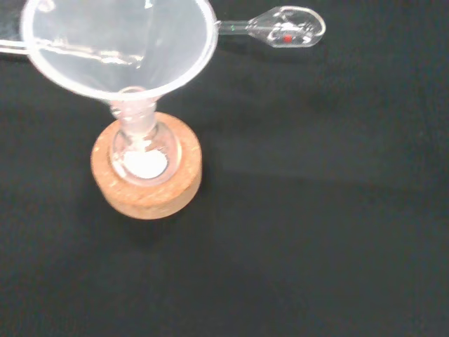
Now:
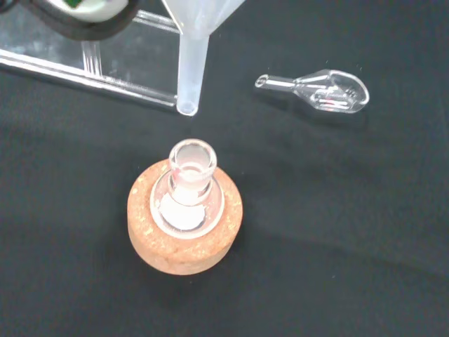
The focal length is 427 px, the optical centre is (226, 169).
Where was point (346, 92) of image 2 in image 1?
[302, 26]
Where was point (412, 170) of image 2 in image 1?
[374, 95]
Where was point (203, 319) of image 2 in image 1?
[177, 256]
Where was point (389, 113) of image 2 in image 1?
[349, 41]
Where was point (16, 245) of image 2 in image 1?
out of view
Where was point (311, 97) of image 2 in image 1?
[269, 37]
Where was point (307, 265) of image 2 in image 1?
[272, 196]
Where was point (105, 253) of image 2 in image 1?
[81, 209]
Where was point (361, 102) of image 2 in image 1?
[317, 33]
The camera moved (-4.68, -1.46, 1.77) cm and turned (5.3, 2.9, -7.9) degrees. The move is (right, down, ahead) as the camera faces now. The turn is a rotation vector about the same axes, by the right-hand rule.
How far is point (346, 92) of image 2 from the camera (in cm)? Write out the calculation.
Same point in image 1: (302, 26)
Lens distortion: small
Corrected for the turn = (302, 26) rotated by (-5.3, -2.9, 7.9) degrees = (294, 79)
Shift in x = 294 - 346 = -52 px
Pixels from centre = 294 - 226 = 68 px
Depth = (focal length * move right - pixels from centre * move ahead) / shift = (427 * (-4.68) - 68 * 1.77) / (-52) = (-1998.36 - 120.36) / (-52) = -2118.72 / (-52) = 40.7 cm
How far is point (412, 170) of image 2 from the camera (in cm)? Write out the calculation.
Same point in image 1: (374, 95)
Lens distortion: small
Corrected for the turn = (374, 95) rotated by (-5.3, -2.9, 7.9) degrees = (355, 155)
Shift in x = 355 - 412 = -57 px
Pixels from centre = 355 - 226 = 129 px
Depth = (focal length * move right - pixels from centre * move ahead) / shift = (427 * (-4.68) - 129 * 1.77) / (-57) = (-1998.36 - 228.33) / (-57) = -2226.69 / (-57) = 39.1 cm
